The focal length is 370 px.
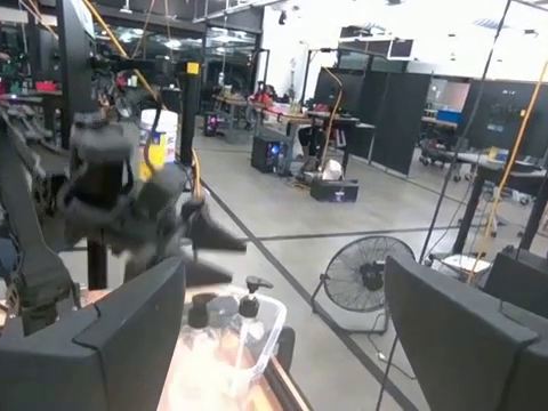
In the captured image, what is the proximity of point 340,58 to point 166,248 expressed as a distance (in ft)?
18.942

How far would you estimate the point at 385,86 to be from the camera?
5.618 m

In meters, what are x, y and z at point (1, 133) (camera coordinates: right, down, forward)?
(-0.410, -0.109, 0.530)

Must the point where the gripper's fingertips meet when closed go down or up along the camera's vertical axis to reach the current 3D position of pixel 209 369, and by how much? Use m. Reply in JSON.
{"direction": "down", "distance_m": 0.195}

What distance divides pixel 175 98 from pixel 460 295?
1.288 metres

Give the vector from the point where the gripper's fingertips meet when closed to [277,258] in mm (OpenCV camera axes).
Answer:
(22, 403, 2843)

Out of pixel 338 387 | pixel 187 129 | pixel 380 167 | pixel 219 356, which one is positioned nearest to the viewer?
pixel 219 356

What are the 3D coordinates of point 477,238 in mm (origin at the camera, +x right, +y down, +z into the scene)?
(1857, 298, 3471)

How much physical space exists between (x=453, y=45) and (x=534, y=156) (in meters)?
3.712

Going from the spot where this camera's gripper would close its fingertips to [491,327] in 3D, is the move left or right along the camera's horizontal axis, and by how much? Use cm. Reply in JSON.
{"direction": "right", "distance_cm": 3.5}

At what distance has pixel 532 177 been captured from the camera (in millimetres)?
2329

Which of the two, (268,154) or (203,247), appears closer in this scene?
(203,247)

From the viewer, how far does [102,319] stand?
0.065m

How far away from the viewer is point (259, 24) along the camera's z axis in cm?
567.1

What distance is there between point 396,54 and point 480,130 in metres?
3.398

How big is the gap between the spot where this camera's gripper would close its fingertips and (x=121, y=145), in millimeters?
336

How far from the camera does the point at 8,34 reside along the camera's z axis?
404.9 cm

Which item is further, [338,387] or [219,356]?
[338,387]

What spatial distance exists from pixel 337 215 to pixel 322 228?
1.769 ft

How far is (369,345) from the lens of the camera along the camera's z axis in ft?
6.918

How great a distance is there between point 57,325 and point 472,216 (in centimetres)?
343.6

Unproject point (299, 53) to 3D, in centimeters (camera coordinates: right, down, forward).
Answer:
(38.9, -236.3, 576.0)

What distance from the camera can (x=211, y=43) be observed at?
5.701 meters

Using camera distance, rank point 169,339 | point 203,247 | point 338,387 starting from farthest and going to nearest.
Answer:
point 338,387 > point 203,247 > point 169,339

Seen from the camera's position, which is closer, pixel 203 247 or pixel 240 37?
pixel 203 247

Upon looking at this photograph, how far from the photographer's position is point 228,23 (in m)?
5.666

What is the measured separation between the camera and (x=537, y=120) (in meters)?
2.261
